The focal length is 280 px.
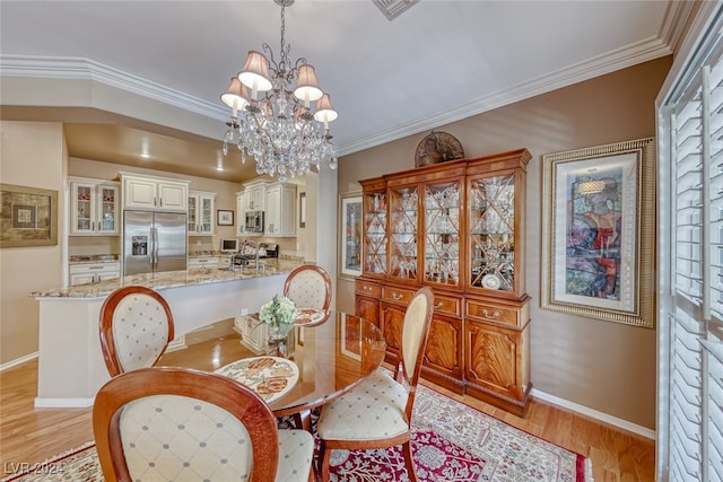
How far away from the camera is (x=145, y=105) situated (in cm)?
246

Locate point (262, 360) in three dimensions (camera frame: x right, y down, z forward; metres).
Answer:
(-0.52, 0.63, 1.47)

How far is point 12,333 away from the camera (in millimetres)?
2994

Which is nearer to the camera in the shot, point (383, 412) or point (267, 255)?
point (383, 412)

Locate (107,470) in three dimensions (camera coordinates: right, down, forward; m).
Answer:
(-0.69, 0.62, 0.76)

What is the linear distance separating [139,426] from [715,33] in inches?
91.1

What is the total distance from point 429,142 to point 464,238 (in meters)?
1.11

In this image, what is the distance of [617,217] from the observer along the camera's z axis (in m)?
2.02

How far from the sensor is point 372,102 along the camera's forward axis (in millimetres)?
2752

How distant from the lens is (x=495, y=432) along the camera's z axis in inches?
78.7

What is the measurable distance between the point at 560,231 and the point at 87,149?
6372mm

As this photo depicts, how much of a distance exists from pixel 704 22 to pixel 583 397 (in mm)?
2393

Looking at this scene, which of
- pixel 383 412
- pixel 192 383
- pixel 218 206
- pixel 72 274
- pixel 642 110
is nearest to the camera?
pixel 192 383

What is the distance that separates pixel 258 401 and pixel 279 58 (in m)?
2.32

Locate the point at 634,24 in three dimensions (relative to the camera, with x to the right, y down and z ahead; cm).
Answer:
(168, -134, 171)

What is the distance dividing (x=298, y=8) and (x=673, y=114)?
215cm

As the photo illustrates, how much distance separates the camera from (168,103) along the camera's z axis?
8.48 ft

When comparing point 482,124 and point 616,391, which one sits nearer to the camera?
point 616,391

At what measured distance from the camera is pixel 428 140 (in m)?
2.92

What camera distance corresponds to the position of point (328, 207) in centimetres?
410

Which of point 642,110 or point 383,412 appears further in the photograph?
point 642,110

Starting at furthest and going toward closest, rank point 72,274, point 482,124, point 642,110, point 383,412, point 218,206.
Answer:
point 218,206 > point 72,274 > point 482,124 > point 642,110 > point 383,412

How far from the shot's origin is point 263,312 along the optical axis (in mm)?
1773
